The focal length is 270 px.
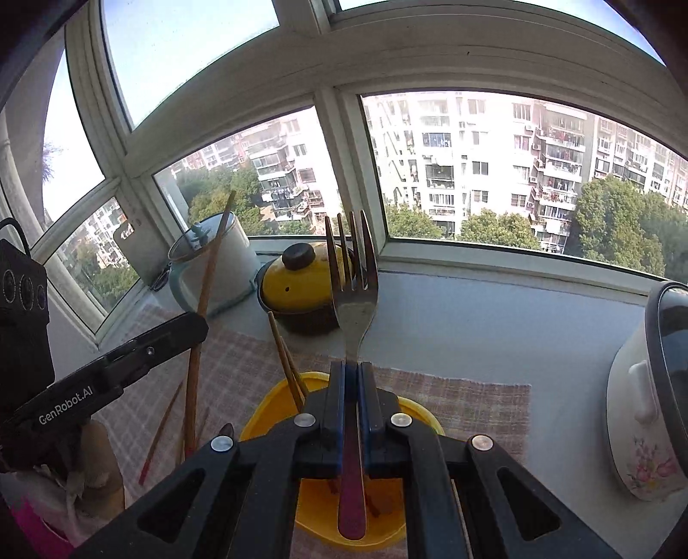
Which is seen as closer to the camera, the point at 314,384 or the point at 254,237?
the point at 314,384

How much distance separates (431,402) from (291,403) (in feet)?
0.59

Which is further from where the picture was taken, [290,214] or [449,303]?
[290,214]

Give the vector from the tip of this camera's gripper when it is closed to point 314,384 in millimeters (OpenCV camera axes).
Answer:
(-27, 33, 80)

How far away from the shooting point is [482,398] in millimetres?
282

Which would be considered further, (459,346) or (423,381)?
(459,346)

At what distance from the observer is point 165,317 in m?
0.56

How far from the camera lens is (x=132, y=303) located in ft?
2.19

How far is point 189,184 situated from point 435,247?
25.97 inches

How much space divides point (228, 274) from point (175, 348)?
0.39 m

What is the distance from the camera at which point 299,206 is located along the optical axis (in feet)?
1.76

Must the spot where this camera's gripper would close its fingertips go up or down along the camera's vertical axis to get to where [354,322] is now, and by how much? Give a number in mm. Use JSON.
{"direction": "up", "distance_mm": 25}

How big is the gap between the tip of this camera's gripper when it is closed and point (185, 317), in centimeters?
9.5

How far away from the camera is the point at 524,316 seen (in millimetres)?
350

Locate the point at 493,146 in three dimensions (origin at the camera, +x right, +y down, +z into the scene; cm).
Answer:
(22.1, -23.0, 30.4)

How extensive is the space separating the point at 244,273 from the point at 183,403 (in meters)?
0.28

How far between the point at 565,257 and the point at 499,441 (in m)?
0.36

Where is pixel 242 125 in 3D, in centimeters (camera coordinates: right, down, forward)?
(-19.3, -32.4, 39.0)

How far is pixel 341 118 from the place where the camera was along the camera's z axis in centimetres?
32.6

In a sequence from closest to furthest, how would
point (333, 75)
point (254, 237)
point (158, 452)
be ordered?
point (333, 75)
point (158, 452)
point (254, 237)

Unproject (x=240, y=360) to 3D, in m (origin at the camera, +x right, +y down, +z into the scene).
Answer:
(-0.179, 0.104, 0.414)

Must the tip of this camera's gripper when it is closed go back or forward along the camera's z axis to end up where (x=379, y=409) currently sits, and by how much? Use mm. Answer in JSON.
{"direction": "back", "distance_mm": 44}

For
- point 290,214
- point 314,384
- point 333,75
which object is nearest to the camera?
point 314,384

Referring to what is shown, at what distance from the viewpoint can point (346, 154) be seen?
14.52 inches

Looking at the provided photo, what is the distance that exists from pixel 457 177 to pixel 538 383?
13.13 inches

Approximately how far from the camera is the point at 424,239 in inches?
19.13

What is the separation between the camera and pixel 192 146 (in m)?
0.45
